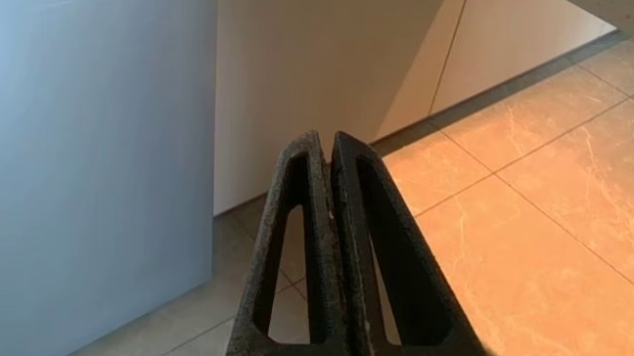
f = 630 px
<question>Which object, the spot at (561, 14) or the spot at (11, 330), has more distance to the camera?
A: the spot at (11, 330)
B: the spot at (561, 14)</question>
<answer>B: the spot at (561, 14)</answer>
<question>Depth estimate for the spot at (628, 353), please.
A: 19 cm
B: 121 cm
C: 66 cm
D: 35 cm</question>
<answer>B: 121 cm</answer>
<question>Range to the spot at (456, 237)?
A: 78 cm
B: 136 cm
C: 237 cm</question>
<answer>B: 136 cm</answer>
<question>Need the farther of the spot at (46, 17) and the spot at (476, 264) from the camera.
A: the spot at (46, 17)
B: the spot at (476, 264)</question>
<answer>B: the spot at (476, 264)</answer>
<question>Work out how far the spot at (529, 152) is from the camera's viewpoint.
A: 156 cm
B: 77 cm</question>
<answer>A: 156 cm</answer>
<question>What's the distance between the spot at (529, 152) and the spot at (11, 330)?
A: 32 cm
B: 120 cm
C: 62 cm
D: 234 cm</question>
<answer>B: 120 cm</answer>
